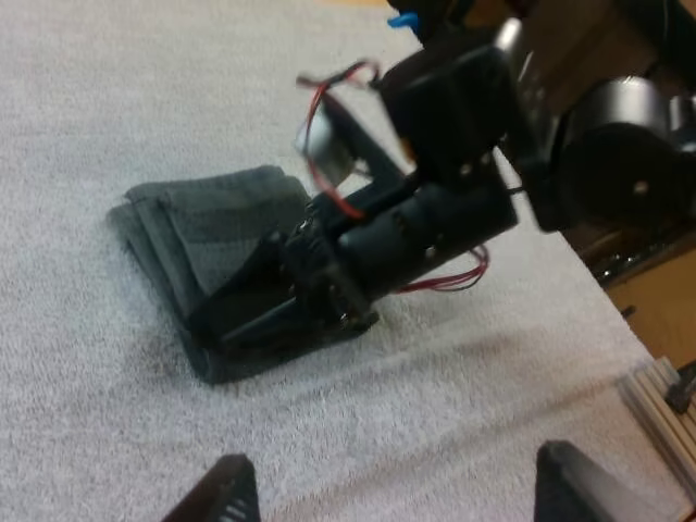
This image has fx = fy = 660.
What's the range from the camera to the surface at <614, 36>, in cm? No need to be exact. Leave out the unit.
120
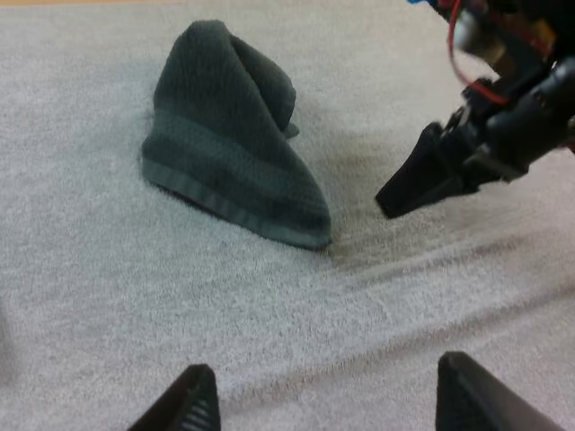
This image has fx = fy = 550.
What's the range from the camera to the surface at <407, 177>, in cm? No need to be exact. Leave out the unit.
39
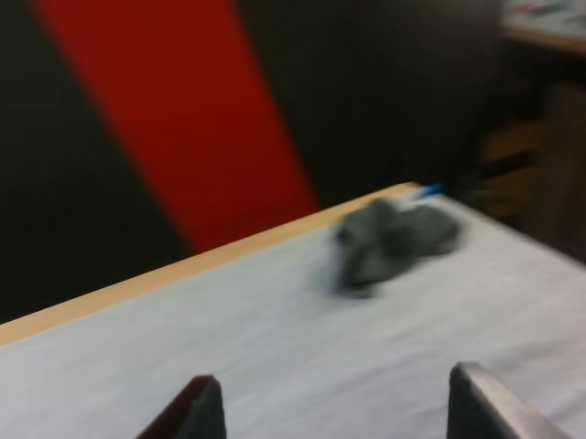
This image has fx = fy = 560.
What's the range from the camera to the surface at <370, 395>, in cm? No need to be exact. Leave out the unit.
55
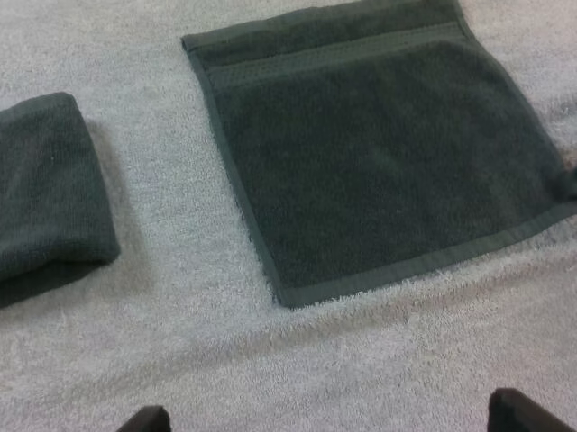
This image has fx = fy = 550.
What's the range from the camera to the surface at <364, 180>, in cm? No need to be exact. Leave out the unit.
45
